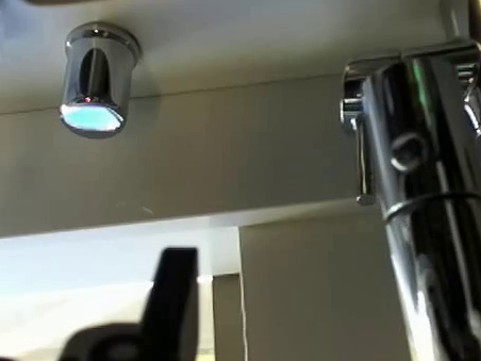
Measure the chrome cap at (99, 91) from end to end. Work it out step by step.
Physical span ≈ 7.3 cm
Endpoints: (96, 137), (104, 22)
Span in pixels = √((104 − 96)² + (137 − 22)²) = 115 px
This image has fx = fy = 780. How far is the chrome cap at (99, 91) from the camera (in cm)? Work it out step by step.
Depth = focal length × physical span / span in pixels = 780 × 7.3 / 115 = 49.5 cm
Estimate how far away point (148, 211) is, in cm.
51.0
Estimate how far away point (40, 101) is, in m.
0.55
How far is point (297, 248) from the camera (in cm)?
51.3
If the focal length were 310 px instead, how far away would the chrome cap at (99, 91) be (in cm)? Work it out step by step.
Depth = focal length × physical span / span in pixels = 310 × 7.3 / 115 = 19.7 cm
